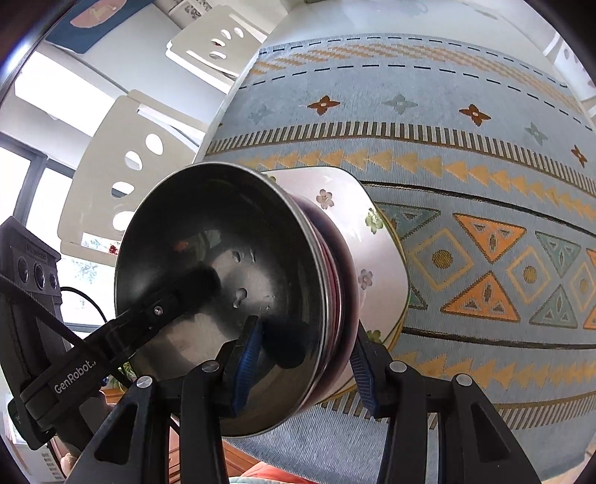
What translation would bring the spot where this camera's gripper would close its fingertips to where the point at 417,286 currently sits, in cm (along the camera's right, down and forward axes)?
(9.6, -1.8, 4.4)

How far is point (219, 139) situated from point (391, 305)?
1.104 feet

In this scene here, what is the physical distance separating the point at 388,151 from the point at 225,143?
0.772ft

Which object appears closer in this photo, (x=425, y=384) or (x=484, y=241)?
(x=425, y=384)

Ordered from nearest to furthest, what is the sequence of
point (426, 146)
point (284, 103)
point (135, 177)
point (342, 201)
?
1. point (342, 201)
2. point (426, 146)
3. point (284, 103)
4. point (135, 177)

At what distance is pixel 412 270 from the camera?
177 millimetres

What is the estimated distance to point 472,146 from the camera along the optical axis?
169 millimetres

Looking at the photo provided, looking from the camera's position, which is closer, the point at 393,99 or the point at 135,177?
the point at 393,99

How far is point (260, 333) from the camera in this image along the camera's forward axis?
0.108m

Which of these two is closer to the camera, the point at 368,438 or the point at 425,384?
the point at 425,384

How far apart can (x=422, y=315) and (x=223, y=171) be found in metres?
0.174

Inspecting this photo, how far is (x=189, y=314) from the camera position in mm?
125

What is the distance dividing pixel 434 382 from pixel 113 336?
4.87 inches

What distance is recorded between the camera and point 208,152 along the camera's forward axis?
30.9cm

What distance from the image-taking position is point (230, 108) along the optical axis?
322 millimetres

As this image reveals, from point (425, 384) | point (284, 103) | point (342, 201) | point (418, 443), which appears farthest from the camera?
point (284, 103)

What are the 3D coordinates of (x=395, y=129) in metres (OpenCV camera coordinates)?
(0.104, -0.148, 0.205)

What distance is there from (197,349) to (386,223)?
0.476 feet

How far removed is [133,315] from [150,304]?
1.1 cm

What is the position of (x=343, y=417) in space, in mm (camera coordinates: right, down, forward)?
(38, 138, 171)

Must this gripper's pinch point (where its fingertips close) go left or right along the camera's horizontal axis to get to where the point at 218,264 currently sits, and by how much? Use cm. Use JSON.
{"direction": "left", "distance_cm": 4.9}

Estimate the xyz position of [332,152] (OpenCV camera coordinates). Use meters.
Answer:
(0.034, -0.122, 0.228)

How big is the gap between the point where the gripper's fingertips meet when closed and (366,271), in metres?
0.061

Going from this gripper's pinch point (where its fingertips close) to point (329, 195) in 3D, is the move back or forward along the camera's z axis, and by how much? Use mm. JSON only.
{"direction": "forward", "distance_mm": 45}

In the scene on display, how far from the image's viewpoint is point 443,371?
0.149m

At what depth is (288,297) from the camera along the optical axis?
0.370 ft

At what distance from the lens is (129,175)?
13.15 inches
